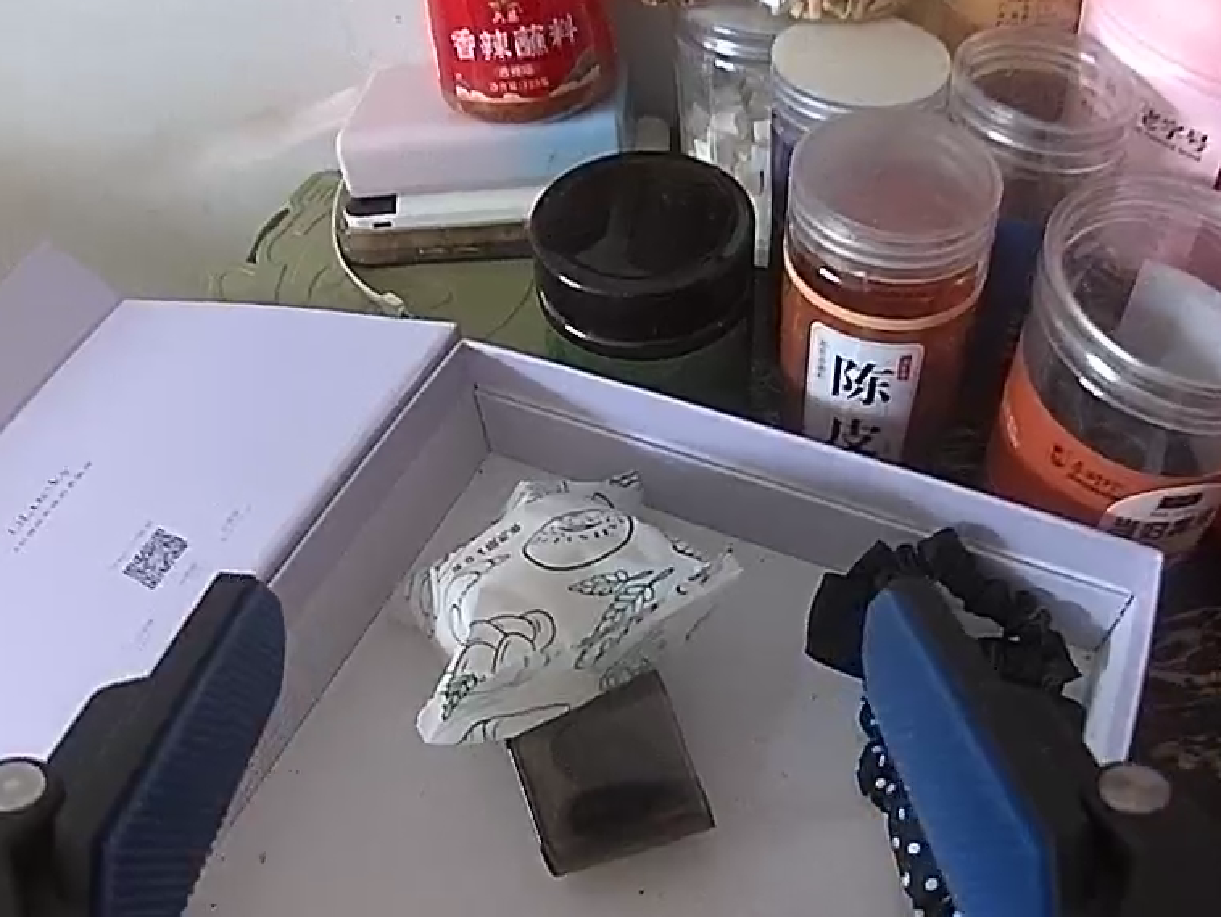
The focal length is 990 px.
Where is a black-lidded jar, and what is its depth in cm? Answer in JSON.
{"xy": [640, 274], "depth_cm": 33.4}
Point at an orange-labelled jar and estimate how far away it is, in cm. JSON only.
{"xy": [891, 307], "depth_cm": 28.6}
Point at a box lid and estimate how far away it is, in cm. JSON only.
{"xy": [74, 497], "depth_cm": 35.7}
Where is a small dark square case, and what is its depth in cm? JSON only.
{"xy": [612, 771], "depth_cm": 26.1}
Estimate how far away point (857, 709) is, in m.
0.30
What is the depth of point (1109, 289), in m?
0.27
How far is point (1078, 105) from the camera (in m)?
0.30
